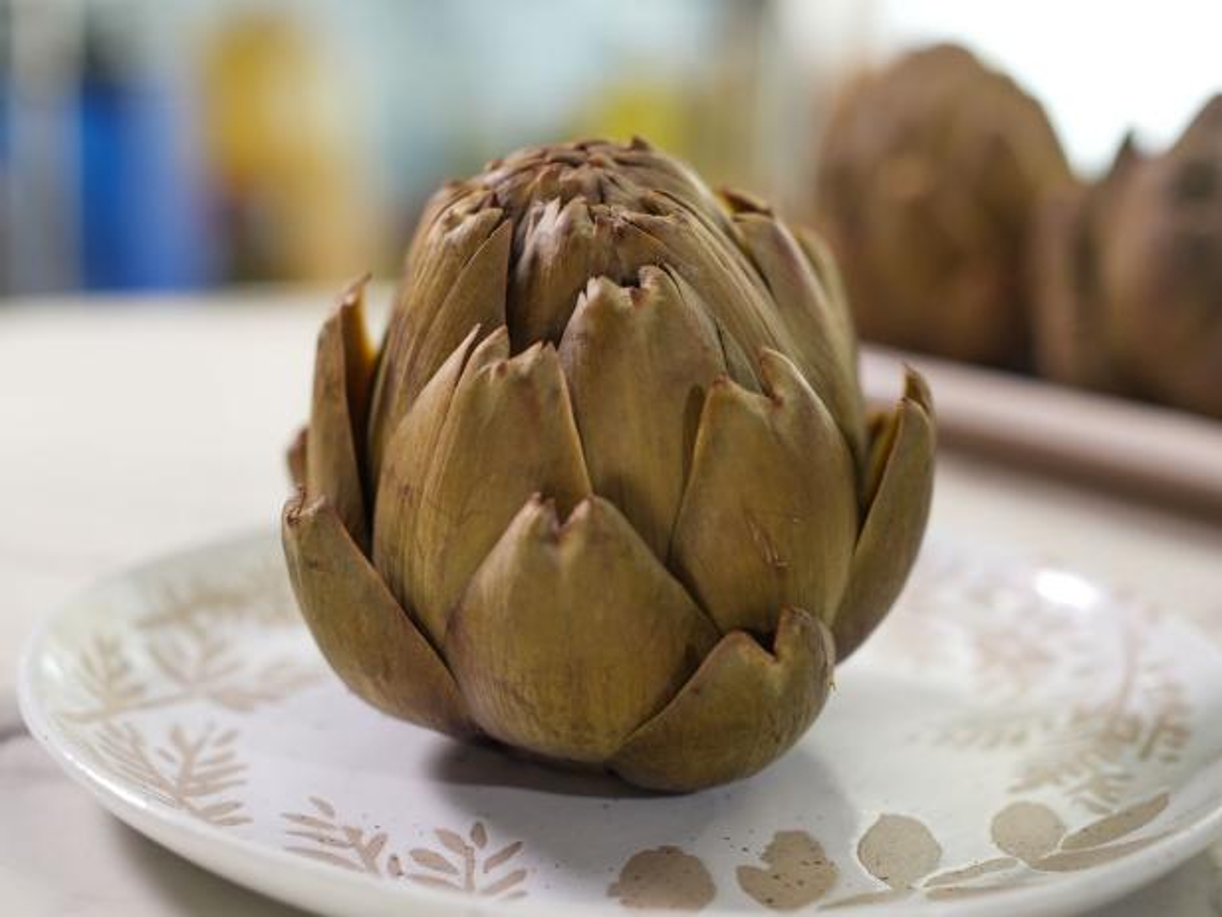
For this image, determine the depth of the outer artichoke leaf located at (477, 475). A rough figure will do. Answer: around 416 millimetres
Quick one: depth of the artichoke located at (606, 475)? A rough figure will do. Answer: around 415 millimetres
What is the distance between the artichoke located at (606, 475) and the outer artichoke leaf located at (477, 475), measured point to point? A rough figure will do. Answer: around 21 millimetres
Estimate the true distance between pixel (352, 485) and pixel (423, 481). A rough figure will do. Answer: around 24 millimetres
Tell me the distance from the viewpoint to pixel (844, 473). A rough figure will do. Answer: around 433 millimetres
Give an estimate of the distance between pixel (844, 473) and pixel (469, 245). A rough figure will do. Answer: around 76 millimetres
Estimate depth: pixel (423, 481). A rough figure will do. Answer: around 422 millimetres
